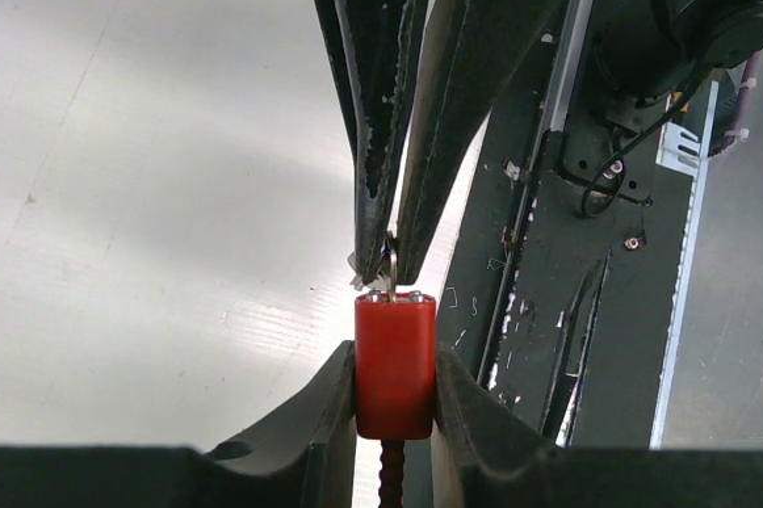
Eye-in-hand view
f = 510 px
wondering how long the red lock at (395, 327) is
Use cm. Round it. Leave out the unit.
3
